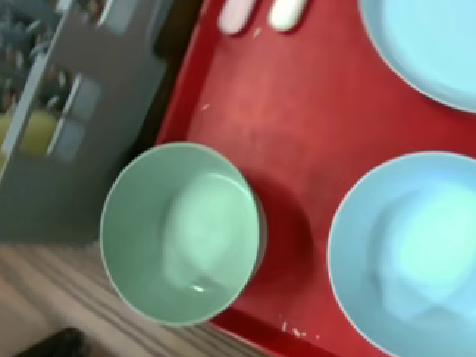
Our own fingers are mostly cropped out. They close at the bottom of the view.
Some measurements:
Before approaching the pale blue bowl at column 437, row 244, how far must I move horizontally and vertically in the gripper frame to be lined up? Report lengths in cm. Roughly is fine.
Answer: 8 centimetres to the right, 9 centimetres down.
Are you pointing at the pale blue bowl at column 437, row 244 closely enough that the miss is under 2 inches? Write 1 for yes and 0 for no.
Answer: 0
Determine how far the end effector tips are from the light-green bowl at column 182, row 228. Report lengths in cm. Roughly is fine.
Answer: Approx. 28 centimetres.
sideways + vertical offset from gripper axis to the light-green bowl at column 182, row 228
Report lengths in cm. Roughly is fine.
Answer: 9 centimetres to the left, 11 centimetres down.
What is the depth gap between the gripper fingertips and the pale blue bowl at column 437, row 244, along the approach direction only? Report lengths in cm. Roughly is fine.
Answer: Approx. 19 centimetres.
